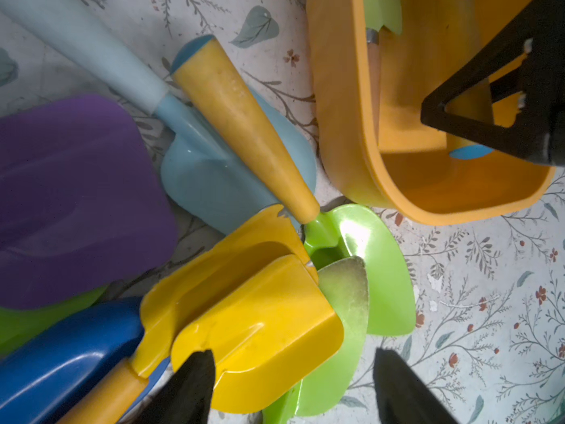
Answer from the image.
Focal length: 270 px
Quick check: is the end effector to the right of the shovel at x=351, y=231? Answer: No.
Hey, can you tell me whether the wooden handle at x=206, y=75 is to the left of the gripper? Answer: Yes.
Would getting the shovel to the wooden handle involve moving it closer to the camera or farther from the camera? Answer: closer
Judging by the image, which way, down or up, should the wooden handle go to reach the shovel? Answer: down
